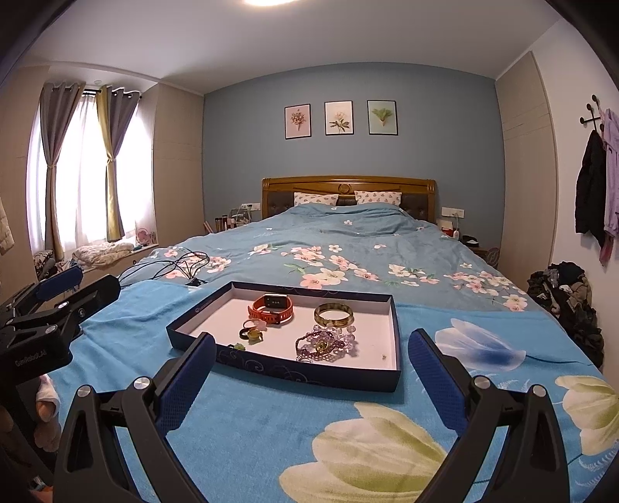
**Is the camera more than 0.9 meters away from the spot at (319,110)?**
yes

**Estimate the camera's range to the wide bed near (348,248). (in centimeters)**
Its depth is about 106.7 centimeters.

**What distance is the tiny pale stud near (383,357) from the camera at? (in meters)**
It's about 0.274 meters away.

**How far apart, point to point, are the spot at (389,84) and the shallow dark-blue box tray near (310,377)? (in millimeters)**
About 2704 millimeters.

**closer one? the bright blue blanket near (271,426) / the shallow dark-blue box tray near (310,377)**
Pretty sure it's the bright blue blanket.

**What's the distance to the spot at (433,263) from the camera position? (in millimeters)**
That's 940 millimeters.

